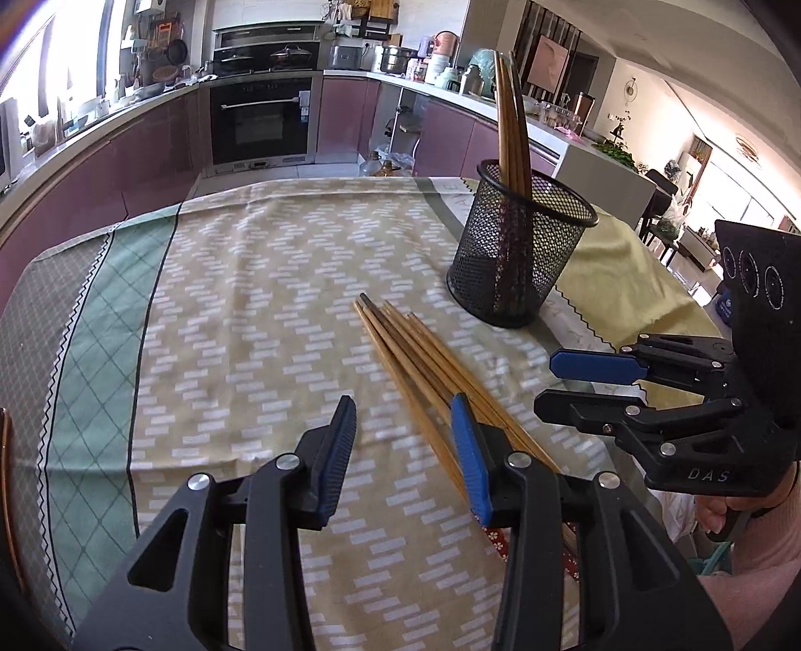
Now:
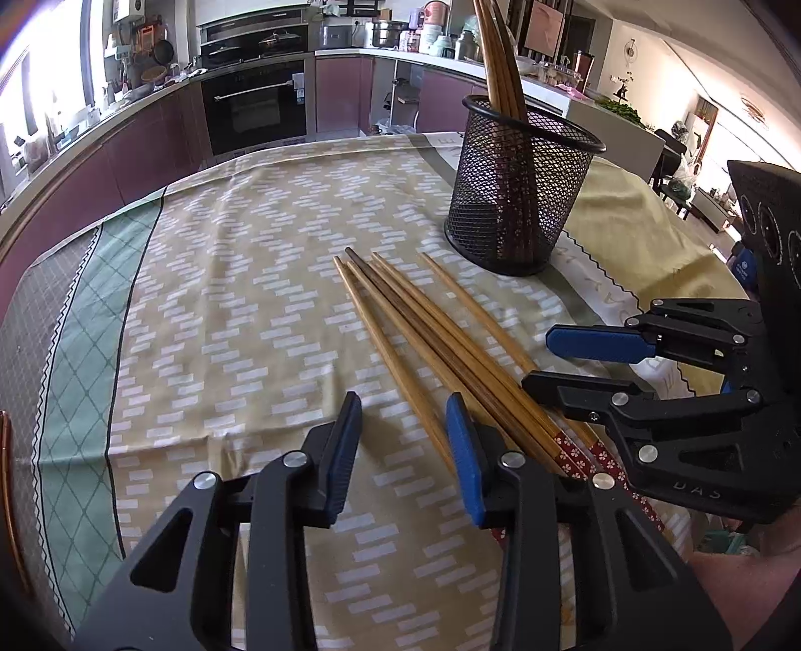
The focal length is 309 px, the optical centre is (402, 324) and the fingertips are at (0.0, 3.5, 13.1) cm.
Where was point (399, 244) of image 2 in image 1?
[407, 293]
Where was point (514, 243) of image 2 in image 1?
[509, 298]
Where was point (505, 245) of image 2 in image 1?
[501, 299]
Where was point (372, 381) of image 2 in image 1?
[385, 417]
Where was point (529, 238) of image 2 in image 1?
[523, 294]
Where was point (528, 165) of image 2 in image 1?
[528, 234]
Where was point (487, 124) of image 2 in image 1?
[496, 193]
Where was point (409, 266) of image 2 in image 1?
[416, 314]
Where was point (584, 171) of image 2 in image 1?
[576, 241]
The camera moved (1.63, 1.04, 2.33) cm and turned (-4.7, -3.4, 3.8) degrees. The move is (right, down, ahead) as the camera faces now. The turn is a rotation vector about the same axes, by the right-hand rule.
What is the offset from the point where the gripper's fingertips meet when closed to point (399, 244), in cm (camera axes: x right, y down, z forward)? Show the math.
Match in image 1: (407, 293)
Lens distortion: small
With the camera's turn undone = (407, 293) rotated by (4.7, 3.4, -3.8) degrees = (423, 266)
Parallax in x = 423 - 399 = 24 px
Pixels from centre = 423 - 402 = 21 px
Depth = (focal length × move right - pixels from centre × move ahead) / parallax = (309 × 1.63 - 21 × 2.33) / 24 = (503.67 - 48.93) / 24 = 454.74 / 24 = 18.9 cm
Right of the camera = (x - centre x) × depth / focal length = (399 - 402) × 18.9 / 309 = -0.2 cm
Down from the camera = (y - centre y) × depth / focal length = (244 - 324) × 18.9 / 309 = -4.9 cm
From the fingertips = (right, down, depth) - fingertips = (-0.2, -4.9, 18.9) - (0.0, 3.5, 13.1) = (-0.2, -8.4, 5.8) cm
Would closing now pinch that exact spot? no
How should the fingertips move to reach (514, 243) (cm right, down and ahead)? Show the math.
Match in image 1: (509, 298)
Lens distortion: too large to triangulate
Estimated depth ≈ 17.2 cm
Right of the camera ≈ 6.7 cm
Down from the camera ≈ -4.9 cm
From the fingertips = (right, down, depth) - fingertips = (6.7, -4.9, 17.2) - (0.0, 3.5, 13.1) = (6.7, -8.4, 4.1) cm
Would closing now pinch that exact spot? no
